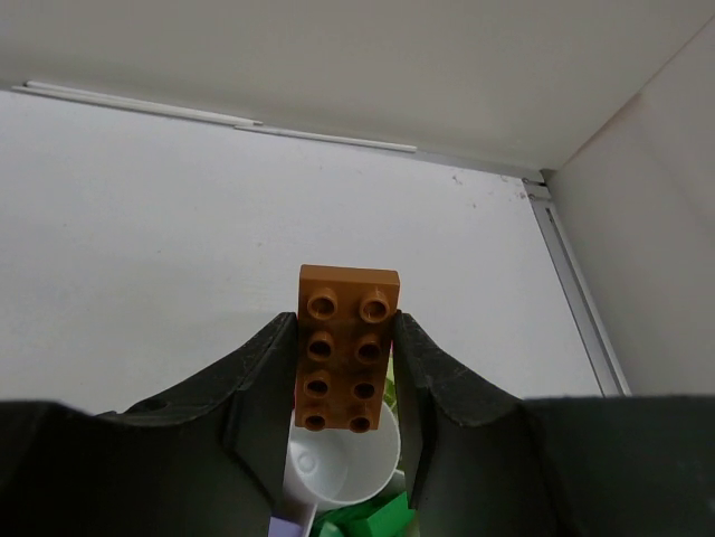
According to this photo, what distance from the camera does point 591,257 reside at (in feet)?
1.902

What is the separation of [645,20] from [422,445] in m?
0.563

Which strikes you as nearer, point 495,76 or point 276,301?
point 276,301

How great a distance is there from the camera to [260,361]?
3.97 inches

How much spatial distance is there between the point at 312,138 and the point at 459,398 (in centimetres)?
48.3

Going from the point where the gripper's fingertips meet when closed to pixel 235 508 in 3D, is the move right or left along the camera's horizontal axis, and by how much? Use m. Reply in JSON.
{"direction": "left", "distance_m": 0.017}

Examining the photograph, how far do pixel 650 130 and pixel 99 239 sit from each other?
606 mm

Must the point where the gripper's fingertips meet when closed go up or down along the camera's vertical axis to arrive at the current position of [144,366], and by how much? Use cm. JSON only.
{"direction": "down", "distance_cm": 5.2}

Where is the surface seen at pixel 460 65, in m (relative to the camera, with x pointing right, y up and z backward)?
(0.111, 0.232, -0.483)

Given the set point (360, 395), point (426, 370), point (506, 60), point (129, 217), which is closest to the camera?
point (426, 370)

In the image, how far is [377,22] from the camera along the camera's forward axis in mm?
429

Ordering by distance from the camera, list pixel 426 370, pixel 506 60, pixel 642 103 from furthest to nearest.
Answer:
1. pixel 642 103
2. pixel 506 60
3. pixel 426 370

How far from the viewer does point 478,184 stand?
0.563 m

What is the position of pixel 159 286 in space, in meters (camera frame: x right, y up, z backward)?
(-0.166, -0.010, -0.359)

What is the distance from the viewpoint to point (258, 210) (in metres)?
0.430

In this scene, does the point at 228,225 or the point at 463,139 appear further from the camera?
the point at 463,139

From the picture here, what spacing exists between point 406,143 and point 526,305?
0.260m

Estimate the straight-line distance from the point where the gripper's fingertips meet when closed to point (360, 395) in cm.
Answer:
2.6

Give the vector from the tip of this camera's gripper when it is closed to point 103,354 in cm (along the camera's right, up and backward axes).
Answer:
(-18.4, -4.2, -17.0)

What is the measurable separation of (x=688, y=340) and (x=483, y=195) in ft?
0.904

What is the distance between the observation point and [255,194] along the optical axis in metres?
0.439

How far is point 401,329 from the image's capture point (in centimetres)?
12.5

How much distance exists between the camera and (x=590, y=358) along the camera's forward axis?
497 mm

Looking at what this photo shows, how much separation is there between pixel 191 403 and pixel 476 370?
379 millimetres

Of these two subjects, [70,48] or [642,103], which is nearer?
[70,48]

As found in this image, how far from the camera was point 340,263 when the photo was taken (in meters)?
0.430

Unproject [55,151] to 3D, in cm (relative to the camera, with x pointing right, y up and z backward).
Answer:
(-27.6, 11.1, -39.0)
